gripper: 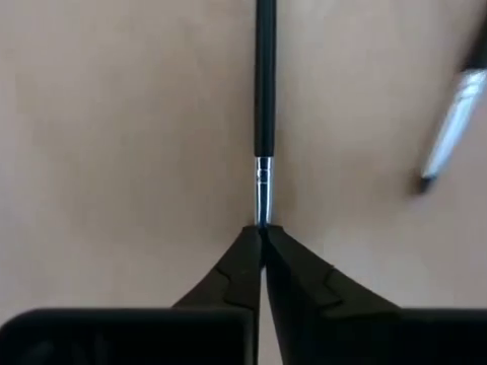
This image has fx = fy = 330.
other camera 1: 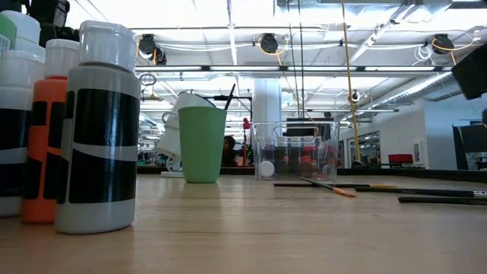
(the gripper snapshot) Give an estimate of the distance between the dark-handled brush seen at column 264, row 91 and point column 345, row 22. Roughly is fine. About 1 inch.
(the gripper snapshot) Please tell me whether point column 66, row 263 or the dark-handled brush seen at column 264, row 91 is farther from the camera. Point column 66, row 263.
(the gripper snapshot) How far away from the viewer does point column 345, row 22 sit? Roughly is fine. About 4 inches.
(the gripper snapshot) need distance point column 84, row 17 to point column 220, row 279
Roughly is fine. About 3 inches.
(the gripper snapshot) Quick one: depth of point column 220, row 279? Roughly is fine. About 3 inches.
